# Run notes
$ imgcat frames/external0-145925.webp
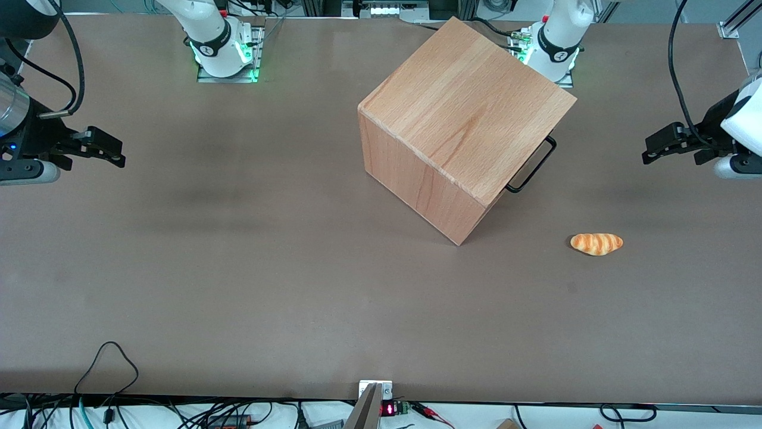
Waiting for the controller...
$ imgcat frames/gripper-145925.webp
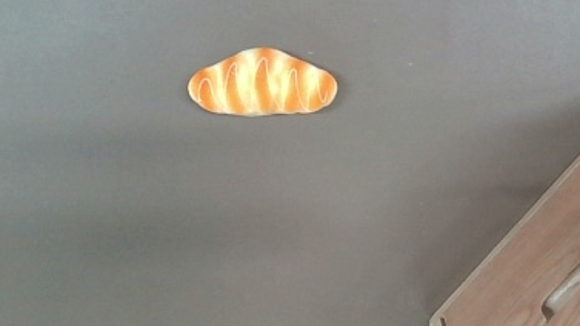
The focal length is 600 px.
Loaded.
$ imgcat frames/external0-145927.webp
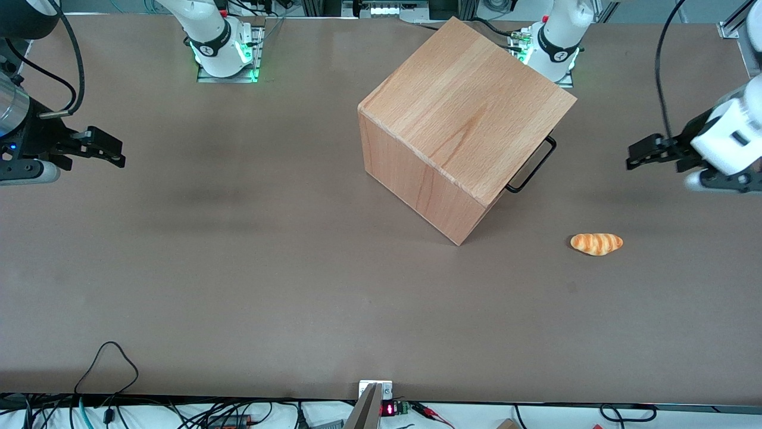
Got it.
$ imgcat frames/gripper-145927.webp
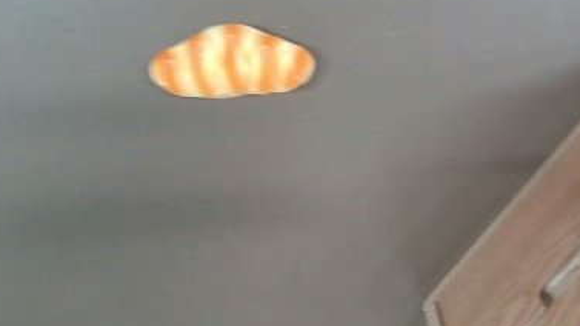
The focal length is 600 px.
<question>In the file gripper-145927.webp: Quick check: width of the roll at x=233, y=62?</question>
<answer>I'd estimate 6.5 centimeters.</answer>
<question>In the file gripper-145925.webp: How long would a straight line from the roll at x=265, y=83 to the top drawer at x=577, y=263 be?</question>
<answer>That's roughly 31.8 centimeters.</answer>
